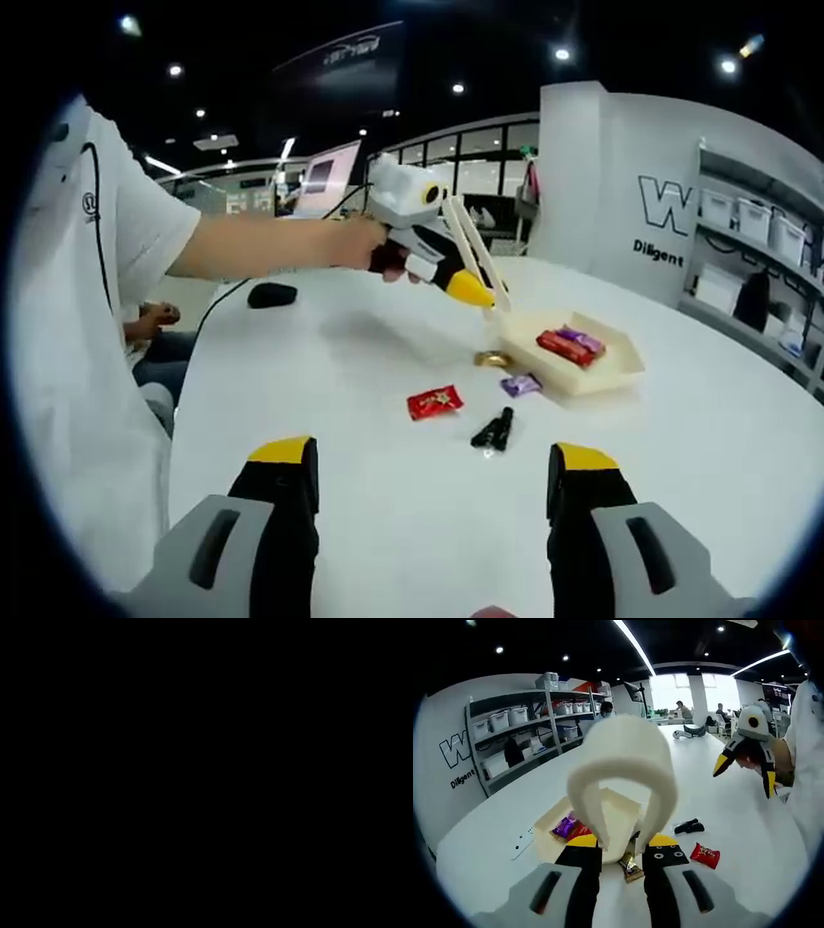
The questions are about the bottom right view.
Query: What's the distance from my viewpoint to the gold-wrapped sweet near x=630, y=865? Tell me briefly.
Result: About 15 centimetres.
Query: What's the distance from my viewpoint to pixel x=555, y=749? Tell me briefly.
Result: About 235 centimetres.
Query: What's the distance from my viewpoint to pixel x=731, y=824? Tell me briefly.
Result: About 17 centimetres.
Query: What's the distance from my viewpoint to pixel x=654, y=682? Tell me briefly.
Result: About 448 centimetres.
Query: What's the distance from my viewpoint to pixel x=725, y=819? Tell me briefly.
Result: About 18 centimetres.
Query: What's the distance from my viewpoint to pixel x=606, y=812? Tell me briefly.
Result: About 28 centimetres.
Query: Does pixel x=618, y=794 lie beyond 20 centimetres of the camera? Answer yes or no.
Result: yes
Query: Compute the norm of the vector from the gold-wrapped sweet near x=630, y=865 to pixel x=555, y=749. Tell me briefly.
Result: About 260 centimetres apart.
